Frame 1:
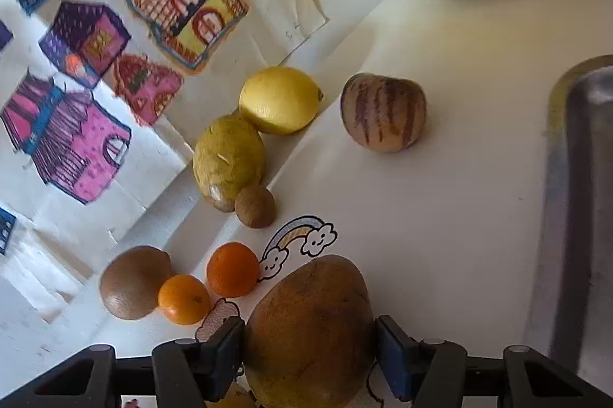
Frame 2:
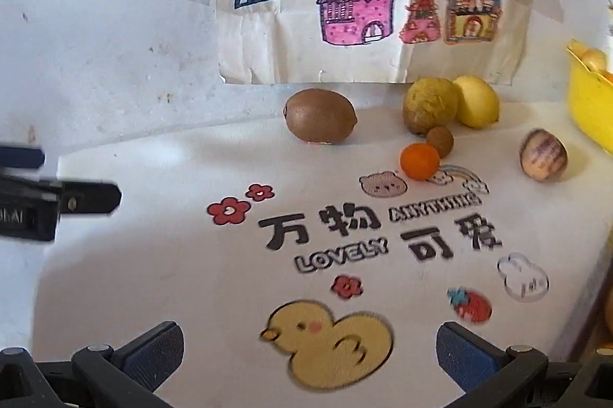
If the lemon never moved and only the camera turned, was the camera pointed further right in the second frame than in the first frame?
No.
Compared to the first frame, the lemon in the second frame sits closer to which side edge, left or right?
Right.
